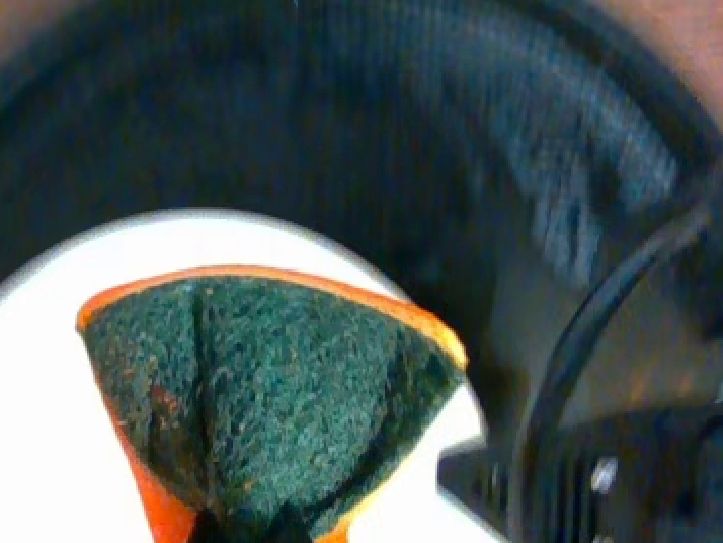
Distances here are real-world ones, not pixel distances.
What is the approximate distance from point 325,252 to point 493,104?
9.1cm

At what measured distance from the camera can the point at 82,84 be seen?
0.209m

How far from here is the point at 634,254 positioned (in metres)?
0.295

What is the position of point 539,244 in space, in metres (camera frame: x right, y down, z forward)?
(0.070, -0.011, 0.280)

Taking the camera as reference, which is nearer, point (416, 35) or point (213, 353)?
point (213, 353)

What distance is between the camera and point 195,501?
0.084 meters

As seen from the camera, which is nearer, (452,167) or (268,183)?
(268,183)

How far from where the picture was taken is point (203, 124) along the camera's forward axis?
228 mm

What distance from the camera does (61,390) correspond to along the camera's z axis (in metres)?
0.203

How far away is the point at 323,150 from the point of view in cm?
24.5

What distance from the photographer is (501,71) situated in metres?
0.274

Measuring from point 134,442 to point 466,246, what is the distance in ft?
0.645

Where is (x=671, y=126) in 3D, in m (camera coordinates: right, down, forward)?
(0.122, -0.058, 0.290)

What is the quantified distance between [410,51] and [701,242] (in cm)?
12.5

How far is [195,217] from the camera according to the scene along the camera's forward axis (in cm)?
22.5

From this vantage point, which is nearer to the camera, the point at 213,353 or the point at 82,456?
the point at 213,353

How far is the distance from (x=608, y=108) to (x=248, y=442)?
25.1 centimetres

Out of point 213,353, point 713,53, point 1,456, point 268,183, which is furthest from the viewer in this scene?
point 713,53

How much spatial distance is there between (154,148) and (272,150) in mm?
42

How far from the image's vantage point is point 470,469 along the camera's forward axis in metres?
0.230

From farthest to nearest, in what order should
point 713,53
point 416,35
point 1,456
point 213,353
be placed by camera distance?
point 713,53
point 416,35
point 1,456
point 213,353

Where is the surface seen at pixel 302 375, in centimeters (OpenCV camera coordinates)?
(-0.8, 1.5, 9.1)

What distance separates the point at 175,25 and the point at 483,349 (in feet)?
0.544
